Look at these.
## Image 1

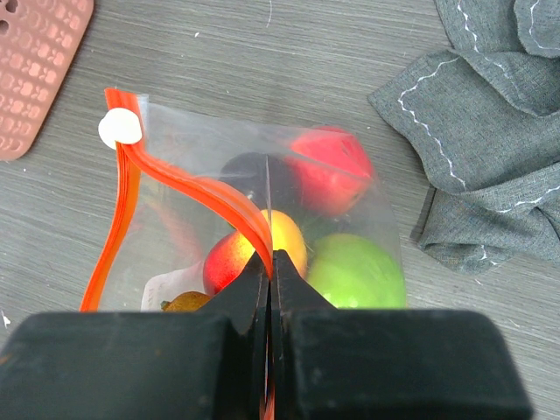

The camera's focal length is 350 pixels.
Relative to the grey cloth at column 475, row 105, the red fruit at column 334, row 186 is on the left in the image.
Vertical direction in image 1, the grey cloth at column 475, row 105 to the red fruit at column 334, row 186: down.
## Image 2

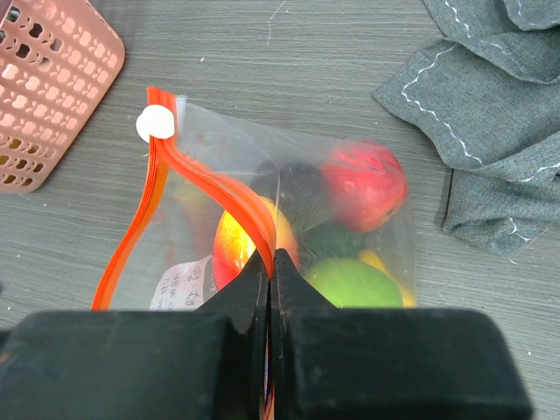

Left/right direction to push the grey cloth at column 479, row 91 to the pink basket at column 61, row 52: left.
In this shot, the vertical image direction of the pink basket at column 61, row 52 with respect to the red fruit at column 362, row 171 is up.
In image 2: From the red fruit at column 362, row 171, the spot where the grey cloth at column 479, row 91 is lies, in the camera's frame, 0.104 m to the right, 0.073 m up and 0.027 m back.
